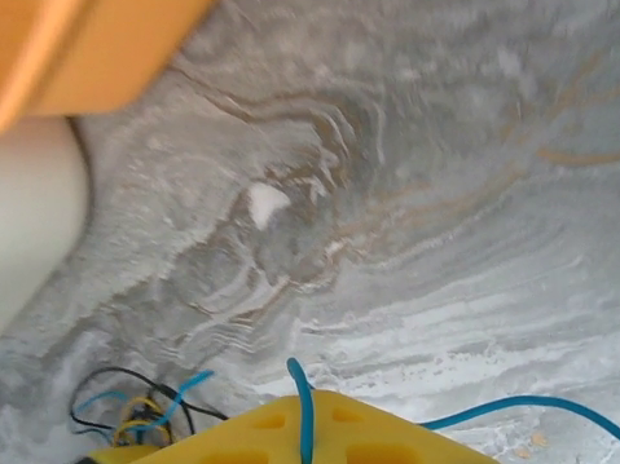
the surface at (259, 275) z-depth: 21.5 cm
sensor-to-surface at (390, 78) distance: 16.7 cm
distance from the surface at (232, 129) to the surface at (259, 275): 6.3 cm
